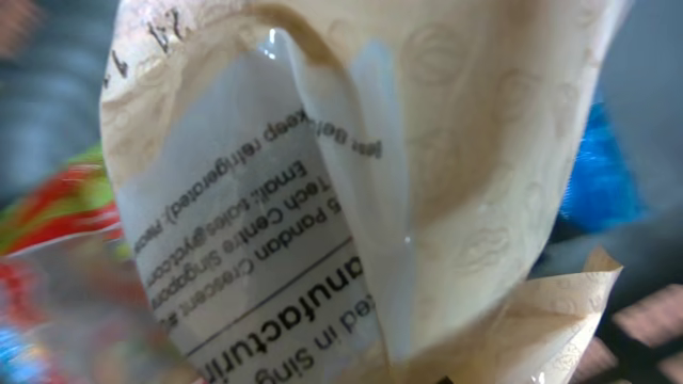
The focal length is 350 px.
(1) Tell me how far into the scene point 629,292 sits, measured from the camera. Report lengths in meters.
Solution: around 0.131m
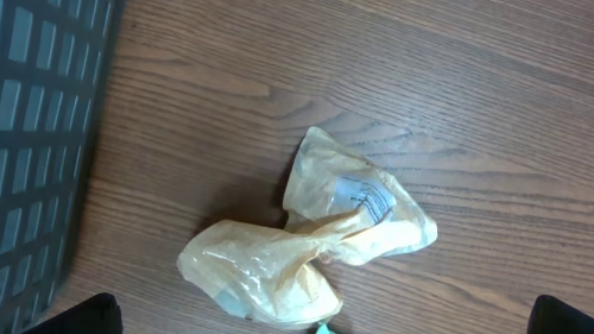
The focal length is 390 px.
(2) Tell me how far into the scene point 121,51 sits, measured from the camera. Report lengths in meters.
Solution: around 0.345m
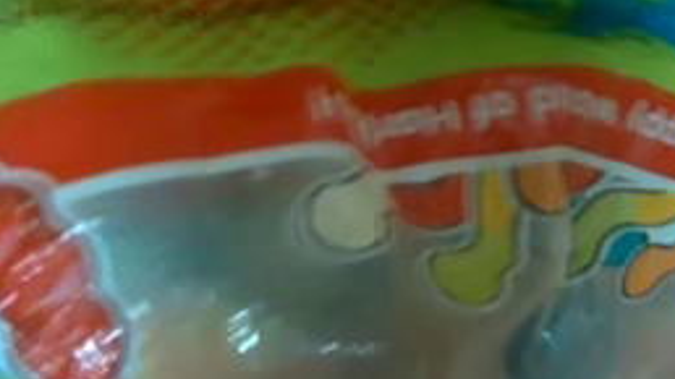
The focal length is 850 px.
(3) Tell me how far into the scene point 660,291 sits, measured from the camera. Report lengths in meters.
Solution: around 0.107m
